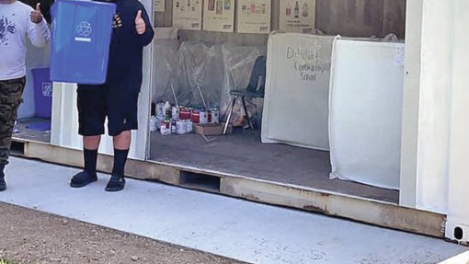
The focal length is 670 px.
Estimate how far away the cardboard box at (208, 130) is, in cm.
732.8
